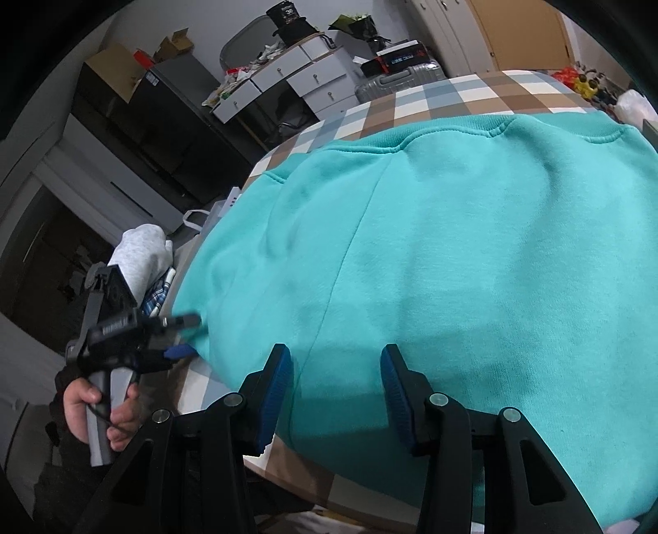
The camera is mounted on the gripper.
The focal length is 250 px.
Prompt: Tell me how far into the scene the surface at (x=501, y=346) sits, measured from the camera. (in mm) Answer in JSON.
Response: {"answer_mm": 87}

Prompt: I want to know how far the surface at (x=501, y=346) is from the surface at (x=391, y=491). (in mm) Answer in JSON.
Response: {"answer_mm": 82}

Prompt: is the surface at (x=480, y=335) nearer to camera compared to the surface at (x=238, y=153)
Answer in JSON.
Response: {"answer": true}

